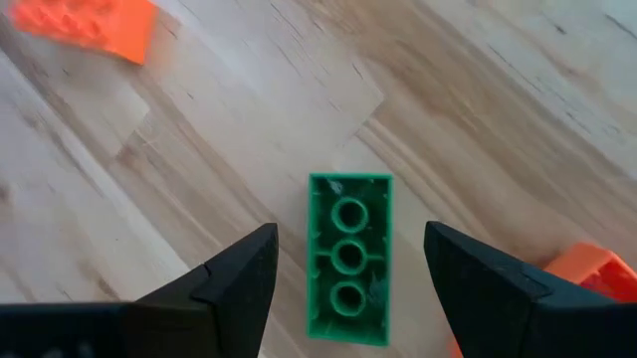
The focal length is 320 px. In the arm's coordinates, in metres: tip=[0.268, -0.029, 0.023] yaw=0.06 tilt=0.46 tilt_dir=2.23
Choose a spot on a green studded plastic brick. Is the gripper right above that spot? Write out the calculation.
Green studded plastic brick: at (347, 256)
Where the gripper would land: (364, 228)
Gap right in the image ≈ -0.006 m
Gap up in the image ≈ -0.012 m
Image right, in the arm's axes = (cos(yaw), sin(yaw)) = (cos(0.06), sin(0.06)) = (0.998, 0.060)
Image up, in the arm's axes = (-sin(yaw), cos(yaw)) = (-0.060, 0.998)
Move = gap right · image right + gap up · image up = -0.006 · (0.998, 0.060) + (-0.012) · (-0.060, 0.998) = (-0.005, -0.012) m
Target = tip + move = (0.268, -0.029) + (-0.005, -0.012) = (0.263, -0.041) m
Length of the move = √((-0.005)² + (-0.012)²) = 0.013 m
Lined up (within 0.02 m)? 0.013 < 0.02, so yes
